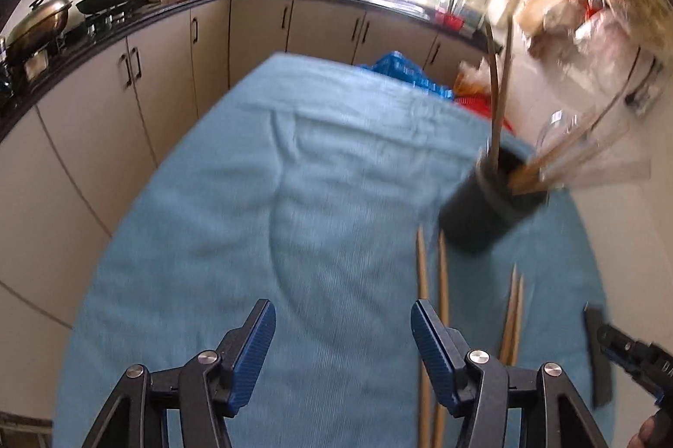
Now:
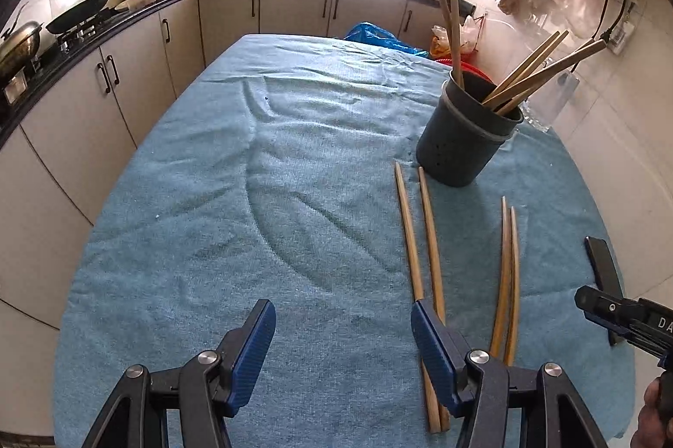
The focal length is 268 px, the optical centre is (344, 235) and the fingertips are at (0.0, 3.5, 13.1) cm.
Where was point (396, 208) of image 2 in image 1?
[414, 277]
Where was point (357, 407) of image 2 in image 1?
out of view
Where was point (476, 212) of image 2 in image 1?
[487, 287]
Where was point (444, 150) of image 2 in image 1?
[467, 219]
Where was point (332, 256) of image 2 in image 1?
[350, 324]
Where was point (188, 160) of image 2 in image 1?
[209, 195]
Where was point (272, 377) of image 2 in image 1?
[283, 428]
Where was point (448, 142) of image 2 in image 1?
[472, 213]
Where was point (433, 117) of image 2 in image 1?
[460, 185]
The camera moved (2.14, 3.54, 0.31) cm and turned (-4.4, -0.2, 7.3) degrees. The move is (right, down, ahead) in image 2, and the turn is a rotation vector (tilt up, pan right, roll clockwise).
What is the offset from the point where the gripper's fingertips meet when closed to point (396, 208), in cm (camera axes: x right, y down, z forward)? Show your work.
Same point in image 1: (414, 277)
Lens distortion: small
Without the rotation = (414, 277) rotated by (4.4, 0.2, -7.3) degrees = (418, 247)
Shift in y = 247 − 208 = 39 px
Pixels from centre = 247 − 235 = 12 px
Depth = (focal length × move down − pixels from centre × move ahead) / shift = (268 × 3.54 − 12 × 0.31) / 39 = (948.72 − 3.72) / 39 = 945 / 39 = 24.2 cm
Right of the camera = (x − centre x) × depth / focal length = (396 − 344) × 24.2 / 268 = 4.7 cm
Down from the camera = (y − centre y) × depth / focal length = (208 − 235) × 24.2 / 268 = -2.4 cm
Offset = (right, down, depth) − fingertips = (4.7, -2.4, 24.2) − (0.0, 3.5, 13.1) = (4.7, -5.9, 11.1) cm
Would closing now pinch that exact spot? no
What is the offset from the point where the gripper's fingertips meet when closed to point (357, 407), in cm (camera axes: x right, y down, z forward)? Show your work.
Same point in image 1: out of view, so can't triangulate
Estimated depth ≈ 14.5 cm
Right of the camera ≈ 0.9 cm
Down from the camera ≈ 11.1 cm
Offset = (right, down, depth) − fingertips = (0.9, 11.1, 14.5) − (0.0, 3.5, 13.1) = (0.9, 7.6, 1.4) cm
Would closing now pinch that exact spot? no
